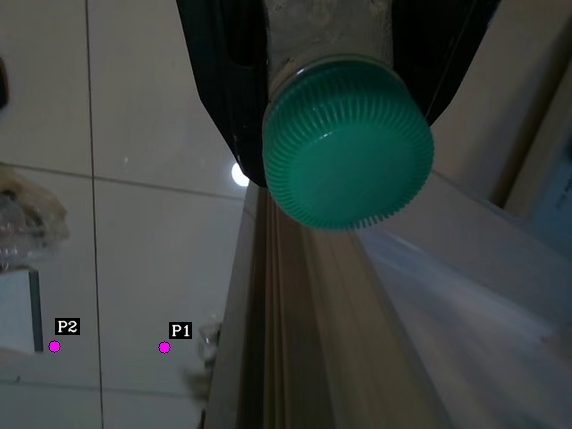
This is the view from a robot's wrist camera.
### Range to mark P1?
87.4 cm

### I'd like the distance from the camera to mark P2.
86.1 cm

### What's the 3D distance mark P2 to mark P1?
26.9 cm

